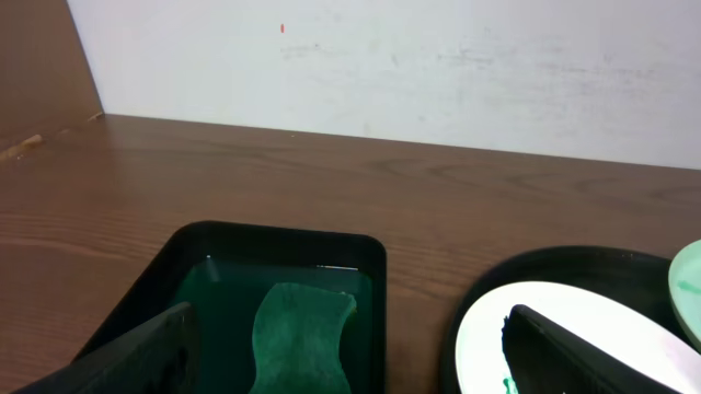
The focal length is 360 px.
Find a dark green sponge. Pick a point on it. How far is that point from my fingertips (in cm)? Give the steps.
Where the fingertips would meet: pixel (349, 323), depth ≈ 9.5 cm
Dark green sponge: pixel (302, 313), depth ≈ 25.9 cm
Forward = object depth - fingertip depth = 25.9 - 9.5 = 16.4 cm
Right of the fingertips ≈ -3.5 cm
Down from the fingertips ≈ 5.1 cm
Distance = √(forward² + right² + down²) = √(16.4² + (-3.5)² + 5.1²) = 17.5 cm
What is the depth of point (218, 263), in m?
0.34
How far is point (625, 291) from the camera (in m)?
0.33
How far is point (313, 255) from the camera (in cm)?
33.4
